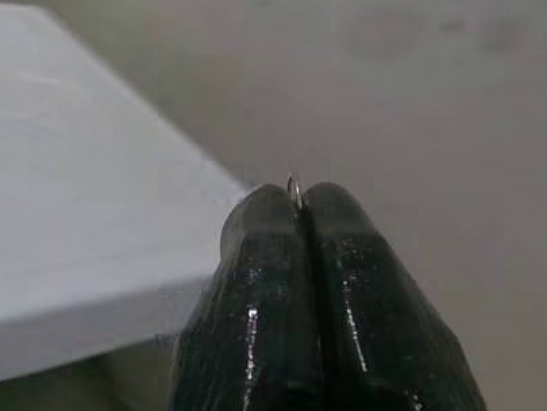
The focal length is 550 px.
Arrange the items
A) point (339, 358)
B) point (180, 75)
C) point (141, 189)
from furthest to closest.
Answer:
1. point (180, 75)
2. point (141, 189)
3. point (339, 358)

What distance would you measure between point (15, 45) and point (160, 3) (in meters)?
0.224

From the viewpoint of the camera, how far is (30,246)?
0.318 meters

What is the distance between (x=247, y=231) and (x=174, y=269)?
261 mm

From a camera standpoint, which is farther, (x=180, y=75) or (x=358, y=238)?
(x=180, y=75)

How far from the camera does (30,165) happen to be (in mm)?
403

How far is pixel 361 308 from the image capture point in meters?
0.065

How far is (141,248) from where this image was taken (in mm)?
340

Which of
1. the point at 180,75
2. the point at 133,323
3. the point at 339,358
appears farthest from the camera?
the point at 180,75

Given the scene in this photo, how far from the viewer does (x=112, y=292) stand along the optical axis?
299 millimetres

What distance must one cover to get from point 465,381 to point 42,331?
10.09 inches

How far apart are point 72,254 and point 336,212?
272 mm

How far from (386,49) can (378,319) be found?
1.485 ft

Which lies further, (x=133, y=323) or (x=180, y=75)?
(x=180, y=75)

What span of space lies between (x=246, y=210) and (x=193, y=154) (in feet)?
1.314

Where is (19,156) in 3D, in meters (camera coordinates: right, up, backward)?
(-0.199, 0.038, -0.414)

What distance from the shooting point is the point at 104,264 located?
1.042 ft

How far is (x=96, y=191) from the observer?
39.0 cm

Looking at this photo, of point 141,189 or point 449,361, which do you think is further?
point 141,189

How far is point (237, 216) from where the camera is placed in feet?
0.278

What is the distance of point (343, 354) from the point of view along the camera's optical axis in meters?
0.063

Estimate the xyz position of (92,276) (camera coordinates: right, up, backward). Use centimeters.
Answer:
(-10.3, -4.0, -30.7)

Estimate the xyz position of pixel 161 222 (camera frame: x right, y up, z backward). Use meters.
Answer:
(-0.077, -0.012, -0.371)
